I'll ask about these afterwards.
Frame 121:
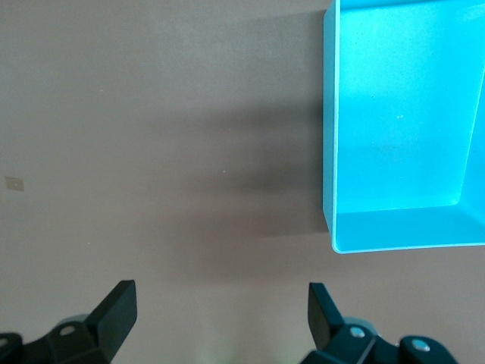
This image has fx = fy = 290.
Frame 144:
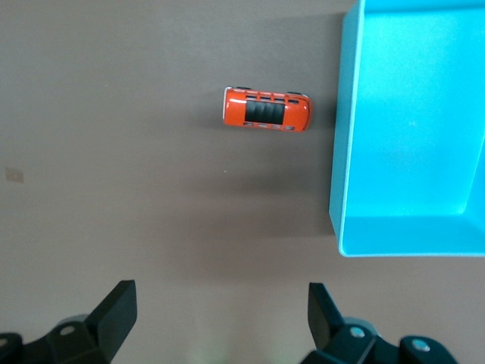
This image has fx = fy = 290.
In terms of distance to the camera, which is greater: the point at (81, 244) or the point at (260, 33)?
point at (81, 244)

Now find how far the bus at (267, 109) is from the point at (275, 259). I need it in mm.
269

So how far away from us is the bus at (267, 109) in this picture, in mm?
384

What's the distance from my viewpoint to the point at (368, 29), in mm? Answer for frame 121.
393

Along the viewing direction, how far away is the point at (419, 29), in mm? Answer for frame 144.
390

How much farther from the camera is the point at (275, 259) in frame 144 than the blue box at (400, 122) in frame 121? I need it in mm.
86

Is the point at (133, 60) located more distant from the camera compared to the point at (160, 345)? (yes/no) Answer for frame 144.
No.

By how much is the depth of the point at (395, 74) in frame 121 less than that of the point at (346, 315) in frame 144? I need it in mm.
147

